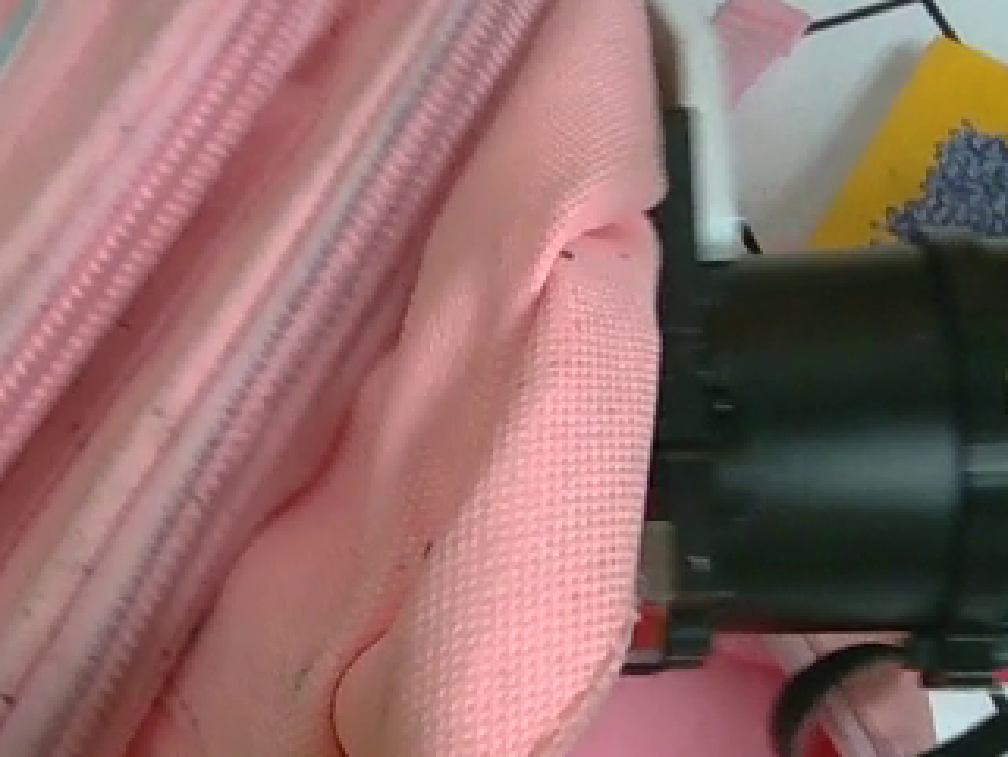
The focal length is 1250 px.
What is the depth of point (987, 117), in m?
0.380
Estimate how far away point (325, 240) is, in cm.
12.4
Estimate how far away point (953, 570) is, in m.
0.154
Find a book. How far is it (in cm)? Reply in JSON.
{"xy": [984, 149], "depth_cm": 37.6}
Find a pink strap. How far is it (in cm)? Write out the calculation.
Pixel: (761, 29)
Opposite edges: (719, 8), (773, 61)
Size in pixels = √((773 − 719)² + (61 − 8)²) = 76 px
Physical size ≈ 2.6 cm
Depth = focal length × physical size / size in pixels = 1250 × 2.6 / 76 = 42.8 cm
